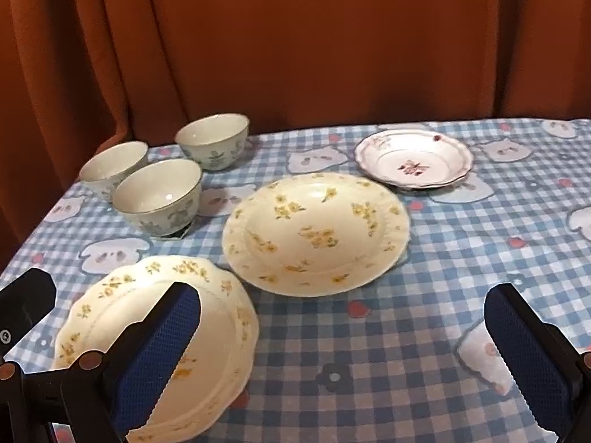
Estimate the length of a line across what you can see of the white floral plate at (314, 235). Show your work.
Actual size ≈ 20.4 cm
Opposite edges: (223, 234), (408, 234)
Apparent size = 408 - 223 = 185 px
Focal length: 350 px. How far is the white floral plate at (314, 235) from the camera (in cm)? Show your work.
Distance = focal length × actual size / apparent size = 350 × 20.4 / 185 = 38.6 cm
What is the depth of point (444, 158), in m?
0.536
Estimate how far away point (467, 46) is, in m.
0.569
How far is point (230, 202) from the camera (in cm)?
48.4
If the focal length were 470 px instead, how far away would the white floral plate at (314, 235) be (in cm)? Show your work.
Distance = focal length × actual size / apparent size = 470 × 20.4 / 185 = 51.8 cm
